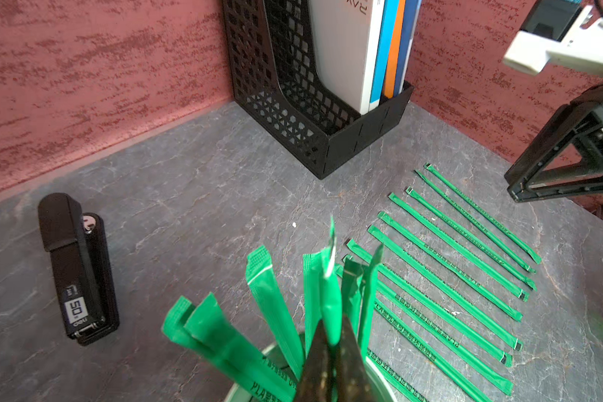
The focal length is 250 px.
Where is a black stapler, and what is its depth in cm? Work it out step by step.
Pixel: (78, 267)
Edges: (63, 192), (100, 338)
Apparent size = √((100 − 63)² + (338 − 192)²) = 151 px
Physical size ≈ 15.1 cm
Depth = focal length × physical size ÷ apparent size = 250 × 15.1 ÷ 151 = 25.0 cm
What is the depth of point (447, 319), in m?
0.333
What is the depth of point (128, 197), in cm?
35.4
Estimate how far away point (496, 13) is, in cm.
50.8
